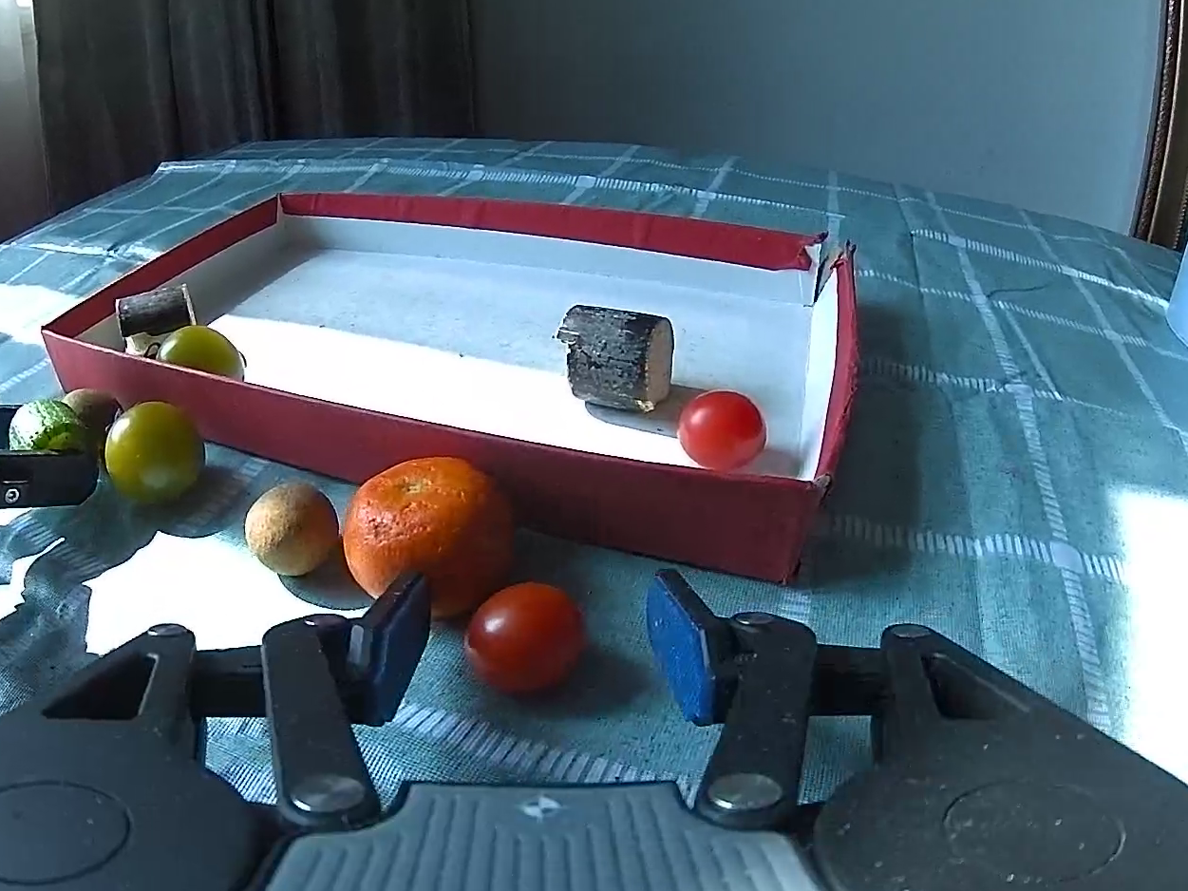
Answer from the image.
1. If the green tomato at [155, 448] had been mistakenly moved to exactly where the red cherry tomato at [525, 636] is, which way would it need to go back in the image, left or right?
left
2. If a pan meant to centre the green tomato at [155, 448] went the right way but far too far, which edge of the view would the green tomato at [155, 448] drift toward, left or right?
right
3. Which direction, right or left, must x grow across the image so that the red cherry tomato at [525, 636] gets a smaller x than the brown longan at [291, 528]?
left
